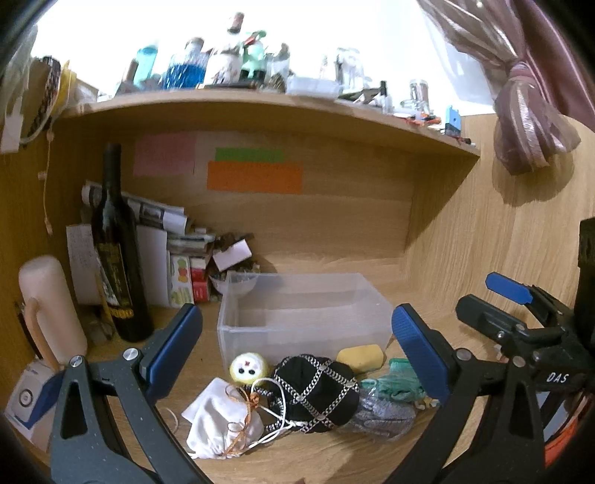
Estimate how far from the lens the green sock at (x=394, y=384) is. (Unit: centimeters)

20 cm

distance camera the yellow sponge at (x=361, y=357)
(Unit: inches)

11 in

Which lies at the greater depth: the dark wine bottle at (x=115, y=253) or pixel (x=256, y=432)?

the dark wine bottle at (x=115, y=253)

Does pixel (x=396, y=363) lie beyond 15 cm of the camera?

yes

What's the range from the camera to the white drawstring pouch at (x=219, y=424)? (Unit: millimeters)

147 mm

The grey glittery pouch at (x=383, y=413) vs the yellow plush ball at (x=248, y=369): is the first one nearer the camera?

yes

